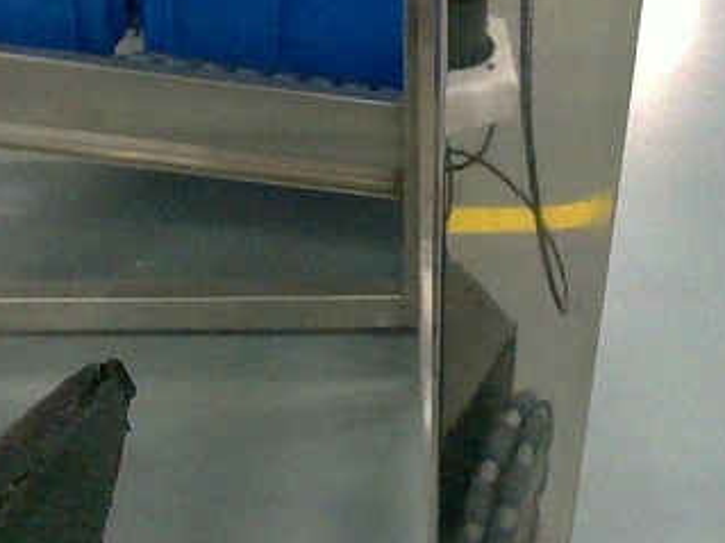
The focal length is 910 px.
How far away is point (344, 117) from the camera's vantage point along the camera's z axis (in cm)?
84.8

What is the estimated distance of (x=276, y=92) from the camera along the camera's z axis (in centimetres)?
83.5

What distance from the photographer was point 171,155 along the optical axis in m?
0.88

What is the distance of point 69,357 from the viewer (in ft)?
3.20

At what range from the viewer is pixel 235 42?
2.848ft

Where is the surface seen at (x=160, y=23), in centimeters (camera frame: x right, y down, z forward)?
(-19.4, -23.7, 85.7)

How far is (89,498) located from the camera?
0.10 metres

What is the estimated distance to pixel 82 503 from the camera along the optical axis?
96 mm

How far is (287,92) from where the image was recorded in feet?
2.74

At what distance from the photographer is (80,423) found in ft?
0.31
